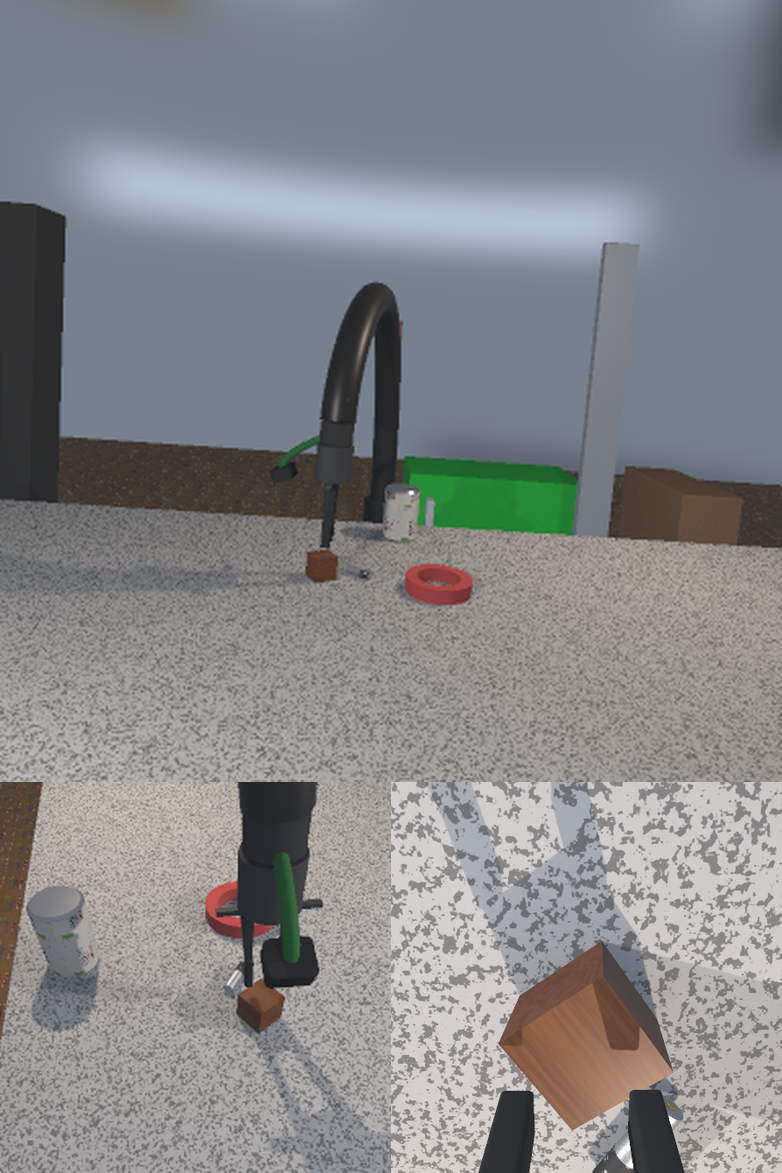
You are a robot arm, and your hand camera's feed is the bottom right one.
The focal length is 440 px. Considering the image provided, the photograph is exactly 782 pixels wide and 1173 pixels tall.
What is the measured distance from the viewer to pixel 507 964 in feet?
0.574

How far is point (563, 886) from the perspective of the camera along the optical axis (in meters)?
0.164

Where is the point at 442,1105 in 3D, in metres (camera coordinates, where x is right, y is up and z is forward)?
(-0.065, -0.058, 0.198)

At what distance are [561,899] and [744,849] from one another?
0.070 metres

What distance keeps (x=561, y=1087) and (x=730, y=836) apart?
0.107 m

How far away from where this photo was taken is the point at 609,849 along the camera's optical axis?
15.9cm

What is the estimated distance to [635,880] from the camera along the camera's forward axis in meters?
0.163

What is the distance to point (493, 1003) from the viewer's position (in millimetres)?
181

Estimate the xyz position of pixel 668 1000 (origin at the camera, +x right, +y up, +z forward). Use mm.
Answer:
(34, -10, 179)

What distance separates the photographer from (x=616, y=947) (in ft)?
0.563

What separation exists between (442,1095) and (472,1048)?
0.028 metres

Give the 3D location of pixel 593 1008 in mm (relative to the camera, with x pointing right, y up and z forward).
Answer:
(2, -10, 136)

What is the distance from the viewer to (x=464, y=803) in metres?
0.155

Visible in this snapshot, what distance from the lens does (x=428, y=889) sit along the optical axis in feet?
0.543

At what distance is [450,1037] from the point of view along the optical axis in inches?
7.35
